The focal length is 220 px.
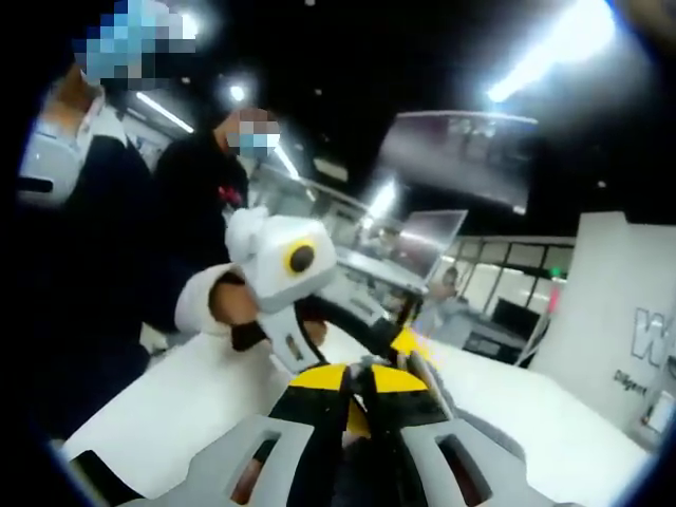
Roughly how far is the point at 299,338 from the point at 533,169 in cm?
68.1

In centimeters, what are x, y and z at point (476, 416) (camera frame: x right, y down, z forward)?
(18.5, 23.0, 23.7)

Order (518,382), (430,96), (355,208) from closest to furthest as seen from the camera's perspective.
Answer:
1. (518,382)
2. (430,96)
3. (355,208)

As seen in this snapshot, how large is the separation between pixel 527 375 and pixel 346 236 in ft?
18.314

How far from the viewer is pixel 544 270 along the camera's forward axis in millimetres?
2756

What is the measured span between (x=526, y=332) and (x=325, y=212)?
16.921ft

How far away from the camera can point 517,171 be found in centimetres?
46.3

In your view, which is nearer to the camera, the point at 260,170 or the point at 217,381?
the point at 217,381

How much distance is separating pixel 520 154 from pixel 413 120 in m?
0.459

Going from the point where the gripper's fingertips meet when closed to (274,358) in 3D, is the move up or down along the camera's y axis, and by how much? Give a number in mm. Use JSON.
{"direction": "down", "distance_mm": 57}

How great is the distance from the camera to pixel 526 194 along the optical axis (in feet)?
1.451

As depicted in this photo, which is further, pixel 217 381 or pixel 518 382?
pixel 518 382

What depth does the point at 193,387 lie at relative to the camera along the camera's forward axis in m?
0.127

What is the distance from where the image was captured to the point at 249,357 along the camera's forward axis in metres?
0.211

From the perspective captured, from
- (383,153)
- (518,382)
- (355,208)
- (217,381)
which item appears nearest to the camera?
(217,381)

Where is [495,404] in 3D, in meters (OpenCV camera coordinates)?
(0.285, 0.282, 0.311)

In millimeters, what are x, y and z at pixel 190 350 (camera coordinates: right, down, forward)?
(-159, 86, 165)

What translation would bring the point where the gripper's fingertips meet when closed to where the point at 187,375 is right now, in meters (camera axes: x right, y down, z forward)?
(-0.153, 0.041, 0.007)

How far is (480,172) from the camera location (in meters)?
0.546

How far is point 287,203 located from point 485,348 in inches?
205.86

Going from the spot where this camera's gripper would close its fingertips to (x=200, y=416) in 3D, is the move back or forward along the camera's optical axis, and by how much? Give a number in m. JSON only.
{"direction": "back", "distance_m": 0.023}

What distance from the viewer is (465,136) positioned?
1.927 feet

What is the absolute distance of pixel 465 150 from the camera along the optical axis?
0.586 metres

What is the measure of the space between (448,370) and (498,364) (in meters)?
0.394

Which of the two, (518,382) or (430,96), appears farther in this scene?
(430,96)

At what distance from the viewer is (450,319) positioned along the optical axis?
220.0 cm

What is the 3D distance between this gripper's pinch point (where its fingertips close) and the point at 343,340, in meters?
0.264
